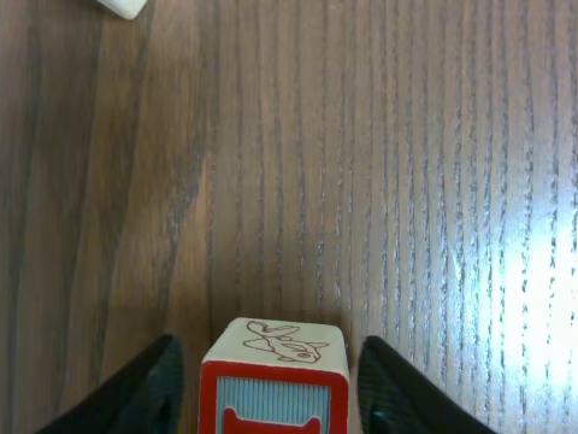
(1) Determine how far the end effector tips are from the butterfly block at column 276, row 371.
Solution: 21mm
